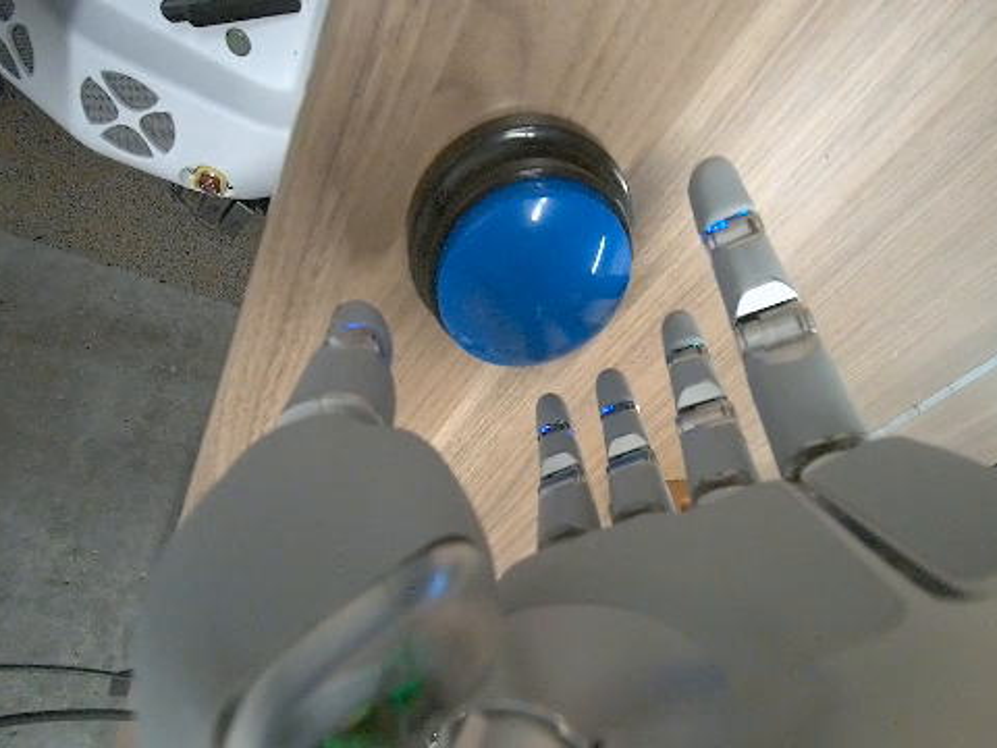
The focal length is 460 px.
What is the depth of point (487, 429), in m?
0.274
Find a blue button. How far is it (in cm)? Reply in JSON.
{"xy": [536, 250], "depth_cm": 14.9}
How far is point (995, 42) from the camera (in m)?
0.168
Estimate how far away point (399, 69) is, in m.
0.136
